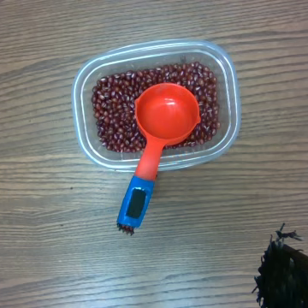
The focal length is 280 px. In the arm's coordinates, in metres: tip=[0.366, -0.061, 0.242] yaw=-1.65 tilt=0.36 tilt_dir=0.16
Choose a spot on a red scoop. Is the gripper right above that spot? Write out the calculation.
Red scoop: pixel (168, 116)
Spot straight below the gripper: (147, 175)
Gap right in the picture ≈ 0.019 m
Gap up in the picture ≈ 0.058 m
Picture right, in the arm's axes = (cos(yaw), sin(yaw)) = (cos(-1.65), sin(-1.65)) = (-0.079, -0.997)
Picture up, in the arm's axes = (-sin(yaw), cos(yaw)) = (0.997, -0.079)
Move = gap right × picture right + gap up × picture up = 0.019 × (-0.079, -0.997) + 0.058 × (0.997, -0.079) = (0.056, -0.024) m
New position = tip + move = (0.366, -0.061) + (0.056, -0.024) = (0.422, -0.085) m
Length of the move = √(0.056² + (-0.024)²) = 0.061 m
Lined up (within 0.02 m)? 0.061 ≥ 0.02, so no
